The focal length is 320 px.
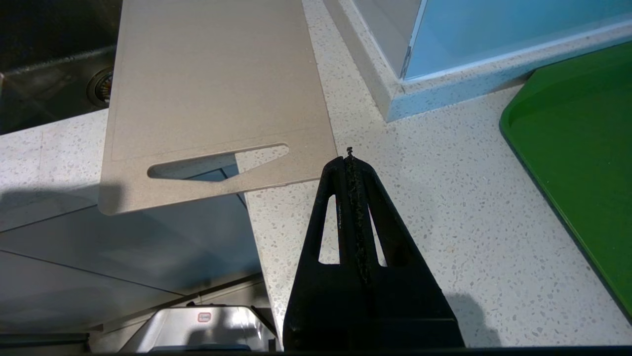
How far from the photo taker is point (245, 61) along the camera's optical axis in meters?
0.387

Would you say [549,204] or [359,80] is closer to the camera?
[549,204]

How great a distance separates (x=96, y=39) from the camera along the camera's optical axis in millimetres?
682

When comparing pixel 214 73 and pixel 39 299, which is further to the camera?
pixel 39 299

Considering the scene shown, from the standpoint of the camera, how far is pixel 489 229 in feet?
0.966

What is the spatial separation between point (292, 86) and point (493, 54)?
215 mm

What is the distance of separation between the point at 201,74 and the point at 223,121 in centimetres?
7.7

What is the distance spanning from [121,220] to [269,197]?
0.766 ft

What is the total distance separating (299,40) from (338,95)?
3.81 inches

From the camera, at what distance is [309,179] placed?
32.1cm

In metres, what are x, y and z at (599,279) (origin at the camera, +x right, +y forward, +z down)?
(0.248, 0.274, 0.087)

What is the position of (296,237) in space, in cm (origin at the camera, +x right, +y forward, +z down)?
(-1.9, 29.9, 5.4)

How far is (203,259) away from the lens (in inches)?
26.70

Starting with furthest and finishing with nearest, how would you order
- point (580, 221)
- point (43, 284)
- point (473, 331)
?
point (43, 284) > point (580, 221) > point (473, 331)

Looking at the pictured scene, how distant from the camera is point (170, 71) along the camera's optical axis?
1.267 feet

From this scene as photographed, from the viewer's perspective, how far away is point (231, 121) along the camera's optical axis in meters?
0.354

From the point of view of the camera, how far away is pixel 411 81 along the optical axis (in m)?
0.315

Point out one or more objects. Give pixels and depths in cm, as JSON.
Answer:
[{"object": "cutting board", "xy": [207, 84], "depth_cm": 37.6}]
